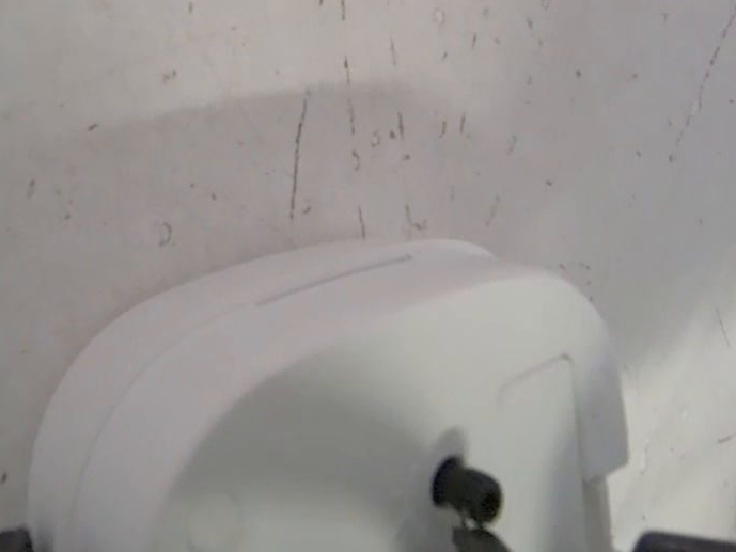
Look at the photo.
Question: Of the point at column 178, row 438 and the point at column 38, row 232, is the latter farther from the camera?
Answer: yes

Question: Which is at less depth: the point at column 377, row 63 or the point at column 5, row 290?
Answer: point at column 5, row 290

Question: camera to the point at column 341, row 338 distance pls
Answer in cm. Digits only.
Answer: 9

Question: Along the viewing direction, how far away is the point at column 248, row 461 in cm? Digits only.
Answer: 8

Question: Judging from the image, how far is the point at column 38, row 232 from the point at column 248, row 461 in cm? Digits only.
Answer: 5

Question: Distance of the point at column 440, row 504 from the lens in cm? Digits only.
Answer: 10

